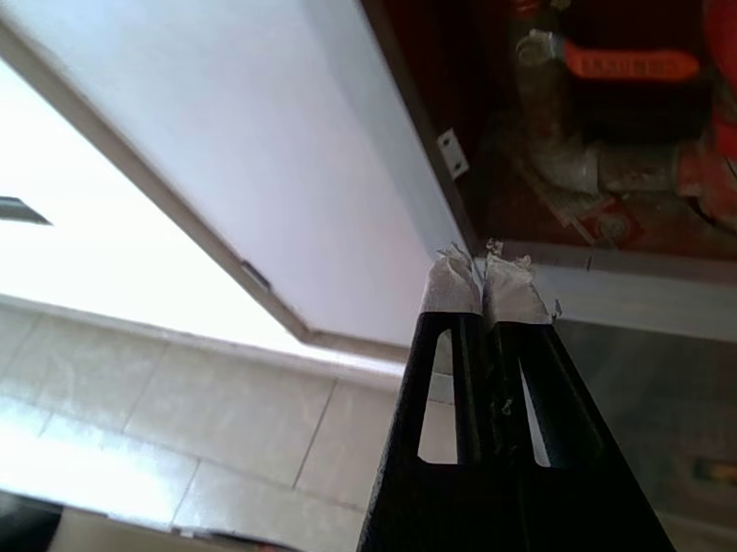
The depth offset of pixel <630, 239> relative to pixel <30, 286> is -1.57 meters.
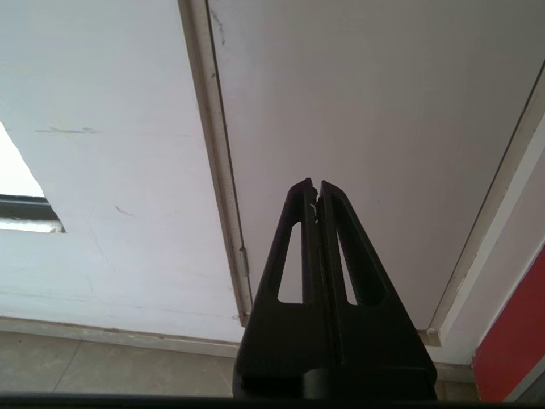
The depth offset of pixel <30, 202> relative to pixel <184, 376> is -0.21 meters.
